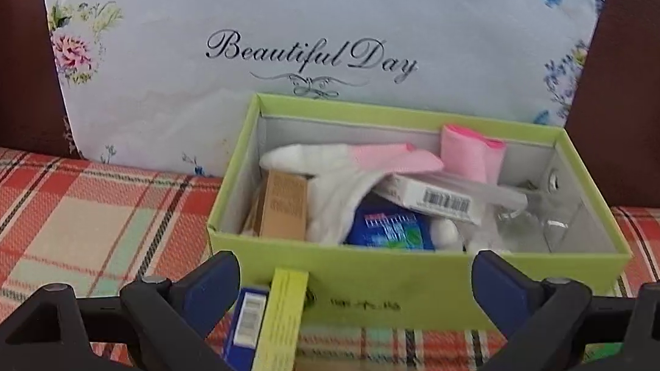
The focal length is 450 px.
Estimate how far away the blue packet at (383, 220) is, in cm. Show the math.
Physical size ~ 5.4 cm
Edge pixels: (353, 218), (429, 224)
Size in the image = sqrt((429 - 353)**2 + (224 - 218)**2) = 76 px
Distance = focal length * physical size / size in the image = 450 * 5.4 / 76 = 32.0 cm
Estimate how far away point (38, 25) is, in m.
0.335
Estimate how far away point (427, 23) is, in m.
0.350
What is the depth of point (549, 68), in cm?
37.1
